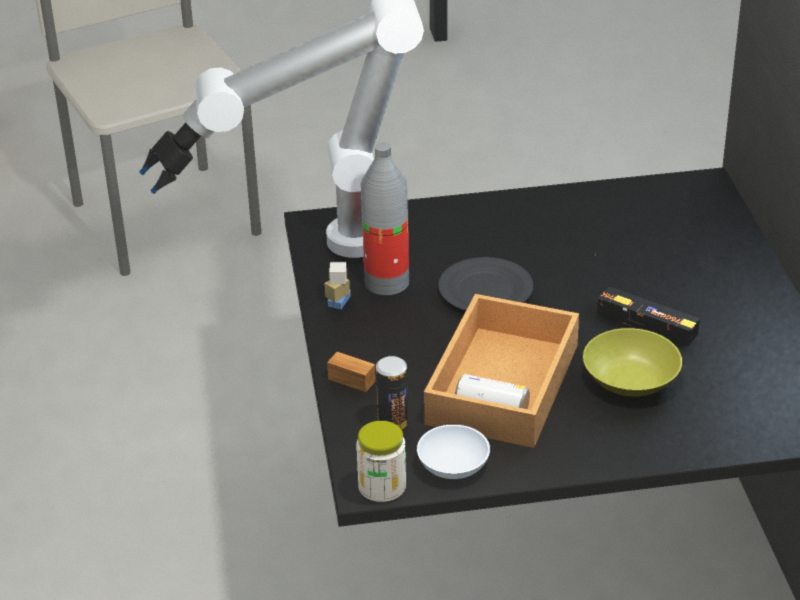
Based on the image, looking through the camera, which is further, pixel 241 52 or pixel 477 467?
pixel 241 52

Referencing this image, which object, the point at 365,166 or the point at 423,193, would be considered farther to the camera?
the point at 423,193

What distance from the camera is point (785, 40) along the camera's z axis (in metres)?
3.141

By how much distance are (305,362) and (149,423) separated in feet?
1.379

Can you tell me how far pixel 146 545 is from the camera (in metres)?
3.596

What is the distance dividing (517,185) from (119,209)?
3.755 ft

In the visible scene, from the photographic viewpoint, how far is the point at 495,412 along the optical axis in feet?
9.385

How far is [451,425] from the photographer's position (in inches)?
113.07

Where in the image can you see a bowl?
(632, 361)

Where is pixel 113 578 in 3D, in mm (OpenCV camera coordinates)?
(-606, 590, 3520)

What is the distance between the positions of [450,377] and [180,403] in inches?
45.31

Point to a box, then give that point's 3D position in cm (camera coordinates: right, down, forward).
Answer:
(648, 316), at (46.5, 3.1, 311.0)

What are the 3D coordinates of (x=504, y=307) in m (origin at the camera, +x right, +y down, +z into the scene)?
(0.195, 0.014, 3.097)

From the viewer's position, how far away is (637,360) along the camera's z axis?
305.3 centimetres

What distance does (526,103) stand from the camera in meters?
5.082

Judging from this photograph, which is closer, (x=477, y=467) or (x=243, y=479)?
(x=477, y=467)

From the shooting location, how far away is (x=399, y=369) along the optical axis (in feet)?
9.336

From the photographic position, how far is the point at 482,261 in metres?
3.305

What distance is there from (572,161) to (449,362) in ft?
6.373
